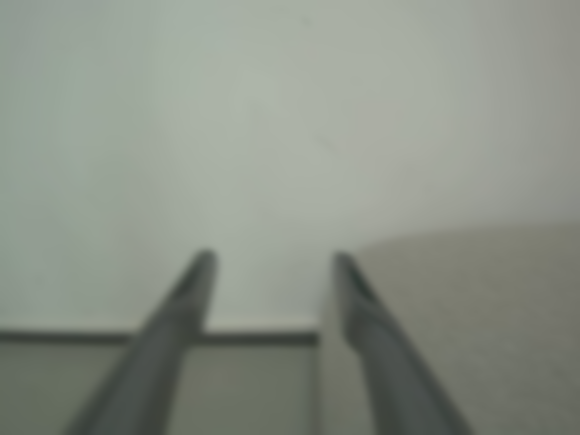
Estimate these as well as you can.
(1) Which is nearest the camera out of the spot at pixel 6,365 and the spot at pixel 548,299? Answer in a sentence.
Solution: That would be the spot at pixel 548,299.
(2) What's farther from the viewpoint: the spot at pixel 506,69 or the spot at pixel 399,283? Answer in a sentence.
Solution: That would be the spot at pixel 506,69.
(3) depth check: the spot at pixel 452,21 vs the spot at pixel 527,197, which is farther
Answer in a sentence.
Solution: The spot at pixel 527,197 is farther.
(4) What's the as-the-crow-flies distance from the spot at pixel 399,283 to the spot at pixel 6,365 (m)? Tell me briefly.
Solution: Roughly 0.913 metres.
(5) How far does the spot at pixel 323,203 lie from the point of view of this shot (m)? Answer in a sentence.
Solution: I'd estimate 0.508 metres.
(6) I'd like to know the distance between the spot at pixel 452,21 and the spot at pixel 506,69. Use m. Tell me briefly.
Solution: Around 0.101 metres, point to point.
